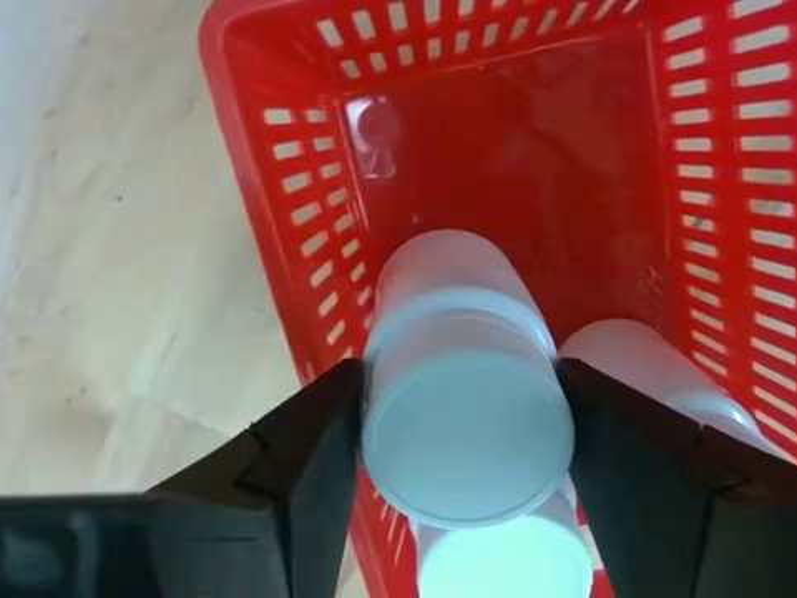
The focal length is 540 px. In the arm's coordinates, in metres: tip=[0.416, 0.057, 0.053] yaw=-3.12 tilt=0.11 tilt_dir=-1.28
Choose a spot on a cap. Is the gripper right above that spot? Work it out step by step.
Cap: pixel (389, 374)
Going straight down, the gripper lands at: (469, 390)
Error right in the picture ~ -0.015 m
Error up in the picture ~ 0.009 m
Picture right, in the arm's axes = (cos(yaw), sin(yaw)) = (cos(-3.12), sin(-3.12)) = (-1.000, -0.022)
Picture up, in the arm's axes = (-sin(yaw), cos(yaw)) = (0.022, -1.000)
Move = error right * picture right + error up * picture up = -0.015 * (-1.000, -0.022) + 0.009 * (0.022, -1.000) = (0.015, -0.009) m
Target = tip + move = (0.416, 0.057) + (0.015, -0.009) = (0.431, 0.048) m
Length of the move = sqrt(0.015**2 + (-0.009)**2) = 0.017 m
Lined up (within 0.02 m)? 0.017 < 0.02, so yes
